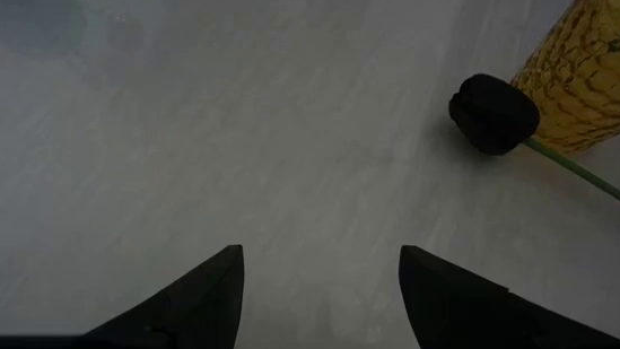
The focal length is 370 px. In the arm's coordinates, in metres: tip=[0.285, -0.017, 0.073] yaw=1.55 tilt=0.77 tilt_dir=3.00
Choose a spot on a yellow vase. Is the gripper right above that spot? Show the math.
Yellow vase: at (583, 78)
Going straight down, the gripper lands at: (294, 303)
Gap right in the picture ≈ 0.127 m
Gap up in the picture ≈ 0.094 m
Picture right, in the arm's axes = (cos(yaw), sin(yaw)) = (cos(1.55), sin(1.55)) = (0.021, 1.000)
Picture up, in the arm's axes = (-sin(yaw), cos(yaw)) = (-1.000, 0.021)
Move = gap right · picture right + gap up · picture up = 0.127 · (0.021, 1.000) + 0.094 · (-1.000, 0.021) = (-0.091, 0.129) m
Target = tip + move = (0.285, -0.017) + (-0.091, 0.129) = (0.194, 0.112) m
Length of the move = √((-0.091)² + 0.129²) = 0.158 m
Lined up (within 0.02 m)? 0.158 ≥ 0.02, so no
